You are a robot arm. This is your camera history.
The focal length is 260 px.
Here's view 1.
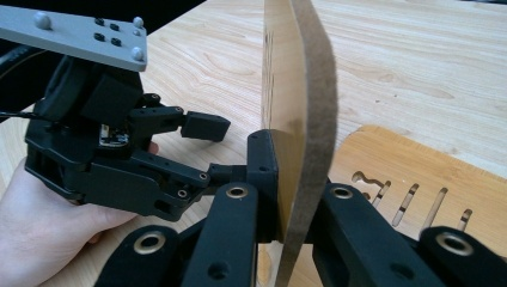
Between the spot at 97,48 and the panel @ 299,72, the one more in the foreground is the panel @ 299,72.
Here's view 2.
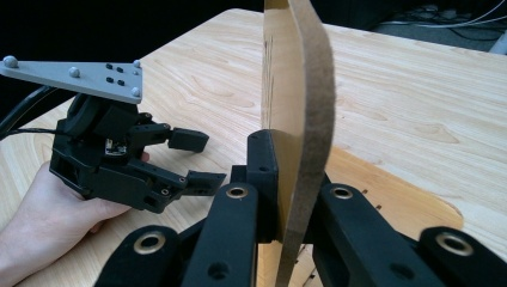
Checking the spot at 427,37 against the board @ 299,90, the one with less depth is the board @ 299,90.
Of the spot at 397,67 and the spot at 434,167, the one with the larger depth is the spot at 397,67.
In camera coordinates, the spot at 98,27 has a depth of 83.7 centimetres.
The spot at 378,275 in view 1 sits 4.7 centimetres from the camera.
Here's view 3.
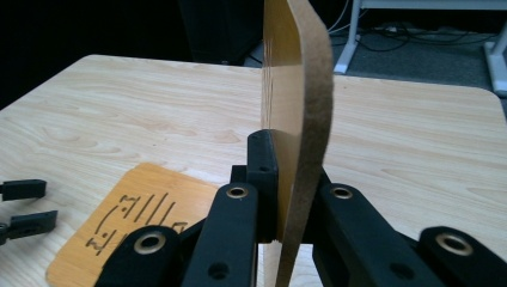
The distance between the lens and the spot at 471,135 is 29.2 centimetres.
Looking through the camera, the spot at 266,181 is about 8.6 centimetres away.
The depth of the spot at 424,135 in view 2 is 25.9 centimetres.
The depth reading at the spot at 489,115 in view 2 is 26.1 centimetres.
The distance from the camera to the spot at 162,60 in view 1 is 37.5 centimetres.
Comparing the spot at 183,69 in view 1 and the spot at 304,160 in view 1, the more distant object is the spot at 183,69 in view 1.
